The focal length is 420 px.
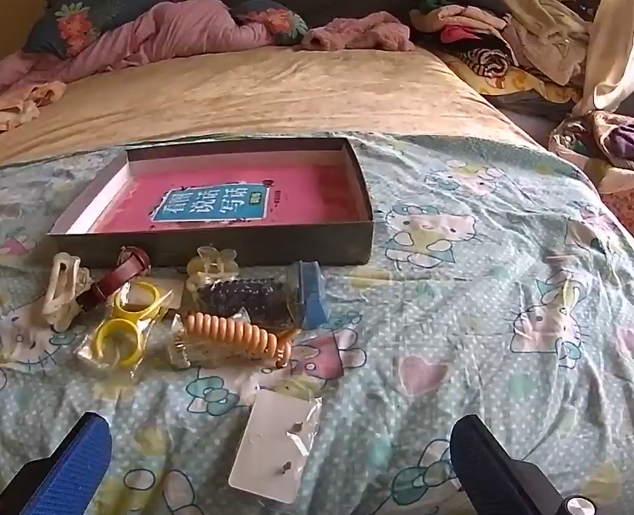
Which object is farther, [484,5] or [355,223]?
[484,5]

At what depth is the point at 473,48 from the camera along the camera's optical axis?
58.28 inches

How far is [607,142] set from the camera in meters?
1.204

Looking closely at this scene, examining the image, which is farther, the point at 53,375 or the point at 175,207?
the point at 175,207

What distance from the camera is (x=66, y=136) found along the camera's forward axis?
2.336 ft

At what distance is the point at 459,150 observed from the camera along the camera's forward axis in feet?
1.927

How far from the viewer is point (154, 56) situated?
1.425 m

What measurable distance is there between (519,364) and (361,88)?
81.5 centimetres

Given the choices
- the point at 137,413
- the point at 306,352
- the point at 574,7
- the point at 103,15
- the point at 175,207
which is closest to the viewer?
the point at 137,413

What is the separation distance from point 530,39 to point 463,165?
1.375 metres

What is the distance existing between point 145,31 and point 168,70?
377 mm

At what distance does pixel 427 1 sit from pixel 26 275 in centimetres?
188.5

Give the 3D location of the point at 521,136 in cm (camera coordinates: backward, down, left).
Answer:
(-71.6, -24.1, -39.6)

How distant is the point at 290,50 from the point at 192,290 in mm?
1378

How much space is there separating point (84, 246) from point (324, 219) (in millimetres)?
231

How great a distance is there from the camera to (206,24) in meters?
1.415

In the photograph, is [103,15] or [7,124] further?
[103,15]

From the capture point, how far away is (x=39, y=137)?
2.430ft

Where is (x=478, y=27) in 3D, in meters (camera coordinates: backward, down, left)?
(-1.443, -0.963, -0.679)

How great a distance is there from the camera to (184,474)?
214mm

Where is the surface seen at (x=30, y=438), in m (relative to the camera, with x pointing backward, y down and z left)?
(-0.216, 0.121, 0.197)

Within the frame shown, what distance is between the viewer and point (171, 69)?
4.041 ft

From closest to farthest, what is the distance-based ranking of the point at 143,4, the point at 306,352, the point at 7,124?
1. the point at 306,352
2. the point at 7,124
3. the point at 143,4
